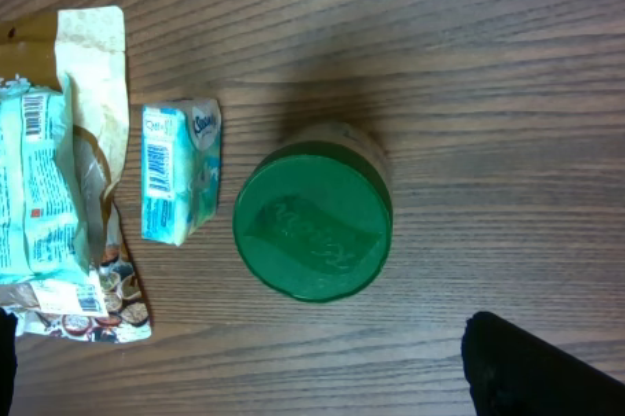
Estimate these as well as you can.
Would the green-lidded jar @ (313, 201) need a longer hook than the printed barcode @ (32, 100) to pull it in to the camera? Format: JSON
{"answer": "no"}
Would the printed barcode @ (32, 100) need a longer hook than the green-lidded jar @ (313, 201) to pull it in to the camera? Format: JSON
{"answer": "yes"}
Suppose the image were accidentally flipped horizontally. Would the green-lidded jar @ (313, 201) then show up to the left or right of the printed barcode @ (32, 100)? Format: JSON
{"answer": "left"}
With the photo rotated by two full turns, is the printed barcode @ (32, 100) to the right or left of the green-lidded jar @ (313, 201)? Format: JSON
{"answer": "left"}
